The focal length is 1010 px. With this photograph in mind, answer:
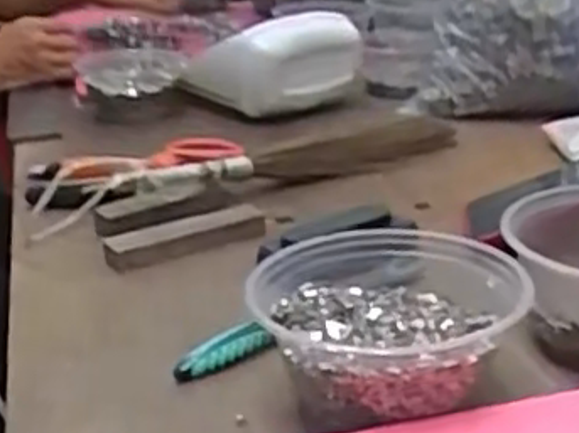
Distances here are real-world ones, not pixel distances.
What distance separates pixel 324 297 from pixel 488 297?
82 mm

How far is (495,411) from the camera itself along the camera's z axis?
45.5 cm

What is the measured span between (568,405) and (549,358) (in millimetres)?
62

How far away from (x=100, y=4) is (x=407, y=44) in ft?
1.828

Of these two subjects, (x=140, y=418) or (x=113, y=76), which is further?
(x=113, y=76)

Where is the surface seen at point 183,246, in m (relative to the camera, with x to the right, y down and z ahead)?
(-0.071, 0.020, 0.683)

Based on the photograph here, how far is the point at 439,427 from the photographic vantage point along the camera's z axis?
17.56 inches

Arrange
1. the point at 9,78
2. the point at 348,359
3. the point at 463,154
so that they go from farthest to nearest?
the point at 9,78
the point at 463,154
the point at 348,359

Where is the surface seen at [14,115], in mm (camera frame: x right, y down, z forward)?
(-301, -111, 1131)

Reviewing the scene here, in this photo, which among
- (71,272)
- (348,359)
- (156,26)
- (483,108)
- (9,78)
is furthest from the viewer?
(156,26)

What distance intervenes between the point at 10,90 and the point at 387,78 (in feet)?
1.332

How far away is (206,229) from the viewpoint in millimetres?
690

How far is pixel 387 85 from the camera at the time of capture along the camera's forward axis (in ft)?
3.394

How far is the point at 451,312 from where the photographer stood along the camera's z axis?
0.504 meters

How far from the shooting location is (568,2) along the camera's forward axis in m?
0.905

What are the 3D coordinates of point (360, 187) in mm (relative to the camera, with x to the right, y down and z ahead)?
(57, -23, 809)

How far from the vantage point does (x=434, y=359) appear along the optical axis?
440mm

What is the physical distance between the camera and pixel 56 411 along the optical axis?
51.1 cm

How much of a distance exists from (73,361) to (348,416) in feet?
0.543

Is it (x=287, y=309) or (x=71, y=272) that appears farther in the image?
(x=71, y=272)

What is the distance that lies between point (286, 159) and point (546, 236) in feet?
0.771

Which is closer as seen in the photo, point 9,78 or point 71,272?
point 71,272

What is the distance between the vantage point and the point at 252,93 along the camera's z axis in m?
0.956
